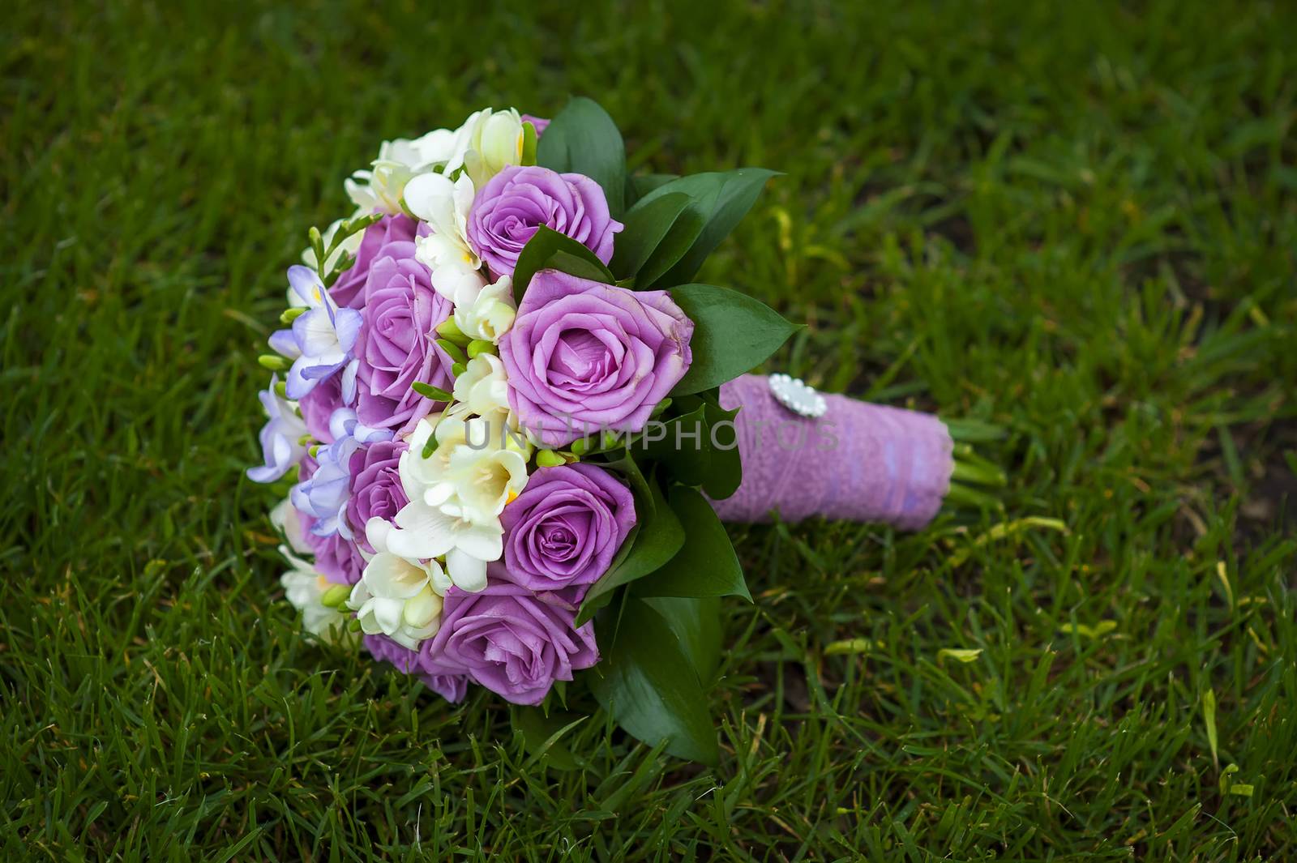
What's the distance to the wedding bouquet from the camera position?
546 mm.
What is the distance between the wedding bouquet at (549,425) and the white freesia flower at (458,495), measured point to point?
36 mm.
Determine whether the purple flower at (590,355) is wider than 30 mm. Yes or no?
Yes.
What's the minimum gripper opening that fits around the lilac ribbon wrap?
49 mm.
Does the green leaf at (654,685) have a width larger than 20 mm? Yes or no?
Yes.
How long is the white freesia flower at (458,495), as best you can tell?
52 mm.
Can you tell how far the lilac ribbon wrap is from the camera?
690 mm.
